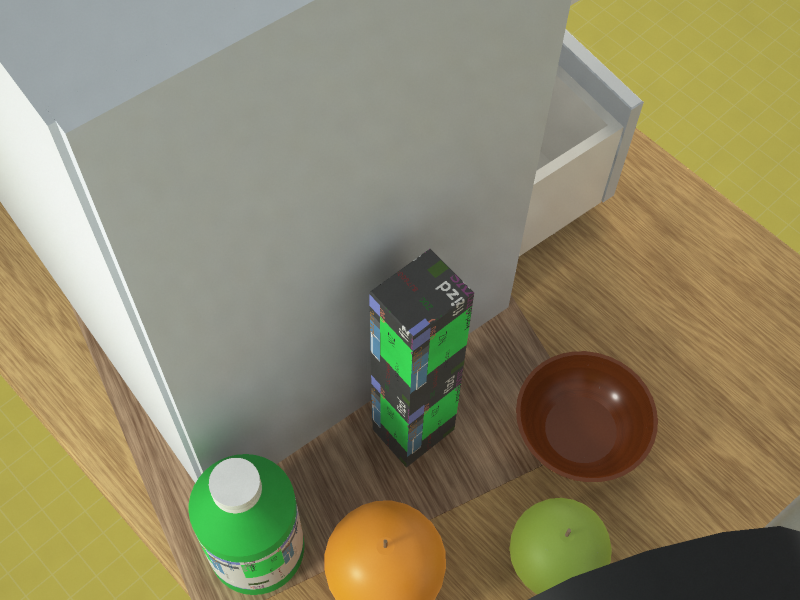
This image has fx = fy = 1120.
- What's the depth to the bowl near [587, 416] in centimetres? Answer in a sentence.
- The camera is 82.3 centimeters from the bowl near [587, 416].
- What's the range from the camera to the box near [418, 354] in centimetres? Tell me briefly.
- 65.0 centimeters or so.
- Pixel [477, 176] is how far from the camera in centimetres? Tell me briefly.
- 66.3 centimeters, roughly.
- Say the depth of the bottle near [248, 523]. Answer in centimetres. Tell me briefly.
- Somewhere near 67.1 centimeters.
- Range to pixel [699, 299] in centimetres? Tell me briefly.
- Close to 87.8 centimeters.
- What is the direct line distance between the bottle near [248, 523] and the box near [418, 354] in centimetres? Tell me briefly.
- Somewhere around 14.6 centimeters.
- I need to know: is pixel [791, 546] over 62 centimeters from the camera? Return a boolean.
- false
